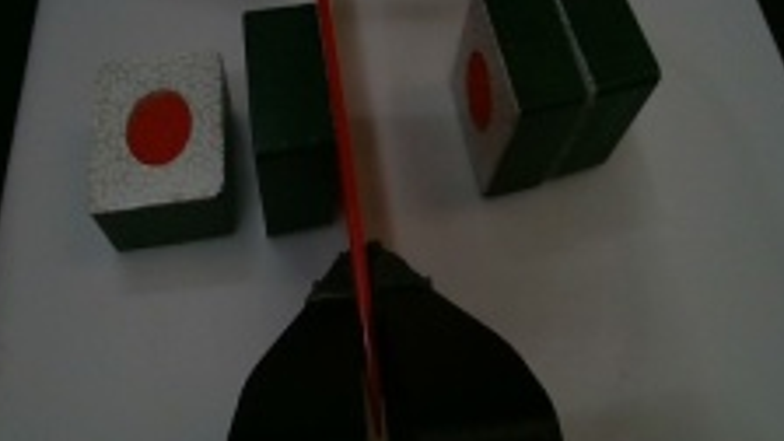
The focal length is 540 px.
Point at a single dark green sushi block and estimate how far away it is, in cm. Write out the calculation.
Location: (281, 127)
Opposite edges: (253, 125), (329, 114)
Size in pixels = √((329 − 253)² + (125 − 114)²) = 77 px
True size ≈ 1.8 cm
Distance from the camera = focal length × true size / size in pixels = 540 × 1.8 / 77 = 12.6 cm
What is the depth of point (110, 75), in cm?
14.8
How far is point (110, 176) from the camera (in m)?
0.14
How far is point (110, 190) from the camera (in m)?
0.14
